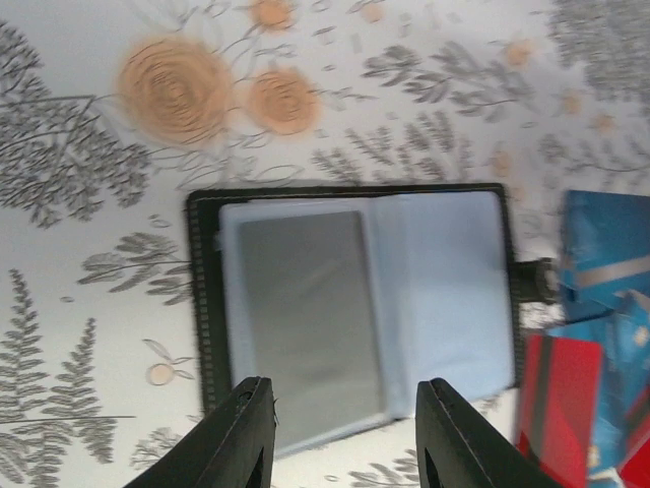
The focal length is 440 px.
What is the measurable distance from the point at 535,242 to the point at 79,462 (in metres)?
0.227

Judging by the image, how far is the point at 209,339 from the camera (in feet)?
0.545

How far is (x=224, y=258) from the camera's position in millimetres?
169

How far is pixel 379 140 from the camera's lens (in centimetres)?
20.0

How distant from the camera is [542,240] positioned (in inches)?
9.31

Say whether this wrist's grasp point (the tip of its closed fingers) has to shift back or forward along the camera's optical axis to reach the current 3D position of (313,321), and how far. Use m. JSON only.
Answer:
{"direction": "forward", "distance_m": 0.088}

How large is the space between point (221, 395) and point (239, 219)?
2.64 inches

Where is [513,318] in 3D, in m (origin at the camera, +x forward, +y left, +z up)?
(0.222, -0.097, -0.038)

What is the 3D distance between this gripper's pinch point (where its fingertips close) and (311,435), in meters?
0.097

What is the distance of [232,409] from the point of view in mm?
78

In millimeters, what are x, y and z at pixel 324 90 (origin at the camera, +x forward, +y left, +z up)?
(191, 0, 66)

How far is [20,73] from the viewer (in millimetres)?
149

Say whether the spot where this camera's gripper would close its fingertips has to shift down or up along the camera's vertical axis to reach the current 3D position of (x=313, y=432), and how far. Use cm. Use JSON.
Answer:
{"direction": "down", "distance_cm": 4.3}

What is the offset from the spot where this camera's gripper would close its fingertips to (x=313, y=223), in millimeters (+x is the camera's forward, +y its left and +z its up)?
(82, 10, 42)

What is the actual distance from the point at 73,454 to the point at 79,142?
106 mm

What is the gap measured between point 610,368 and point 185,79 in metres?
0.268

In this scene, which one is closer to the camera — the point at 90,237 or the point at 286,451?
the point at 90,237

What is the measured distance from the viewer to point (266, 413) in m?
0.094

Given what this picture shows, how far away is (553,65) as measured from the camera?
24.6 centimetres

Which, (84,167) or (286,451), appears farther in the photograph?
(286,451)

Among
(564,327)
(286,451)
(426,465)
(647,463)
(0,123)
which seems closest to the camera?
(426,465)

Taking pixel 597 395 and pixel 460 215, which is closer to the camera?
pixel 460 215

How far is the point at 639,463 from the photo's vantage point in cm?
11.7

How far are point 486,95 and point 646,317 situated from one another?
17.3 centimetres

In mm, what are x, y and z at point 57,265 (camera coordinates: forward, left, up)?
(150, 90, -7)

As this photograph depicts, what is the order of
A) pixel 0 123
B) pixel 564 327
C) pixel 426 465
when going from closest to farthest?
1. pixel 426 465
2. pixel 0 123
3. pixel 564 327

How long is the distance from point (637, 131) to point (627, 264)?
88mm
